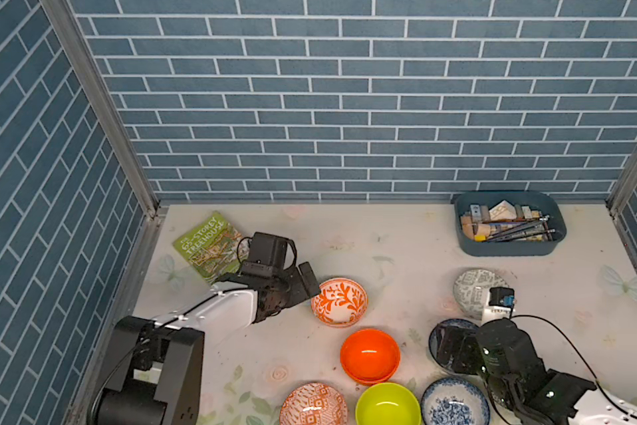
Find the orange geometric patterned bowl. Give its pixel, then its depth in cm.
(314, 417), 87.9 cm
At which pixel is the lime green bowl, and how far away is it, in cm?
(387, 414), 88.4 cm
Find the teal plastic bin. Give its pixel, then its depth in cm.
(491, 223), 116.3 cm
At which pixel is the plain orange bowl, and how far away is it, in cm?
(370, 356), 93.1 cm
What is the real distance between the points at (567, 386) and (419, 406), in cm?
29.5
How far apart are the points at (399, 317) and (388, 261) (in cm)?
15.4
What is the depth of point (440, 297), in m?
1.05
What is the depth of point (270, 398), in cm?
91.0
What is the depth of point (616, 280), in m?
1.10
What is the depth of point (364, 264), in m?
1.11
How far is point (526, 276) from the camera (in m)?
1.10
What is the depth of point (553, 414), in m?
0.60
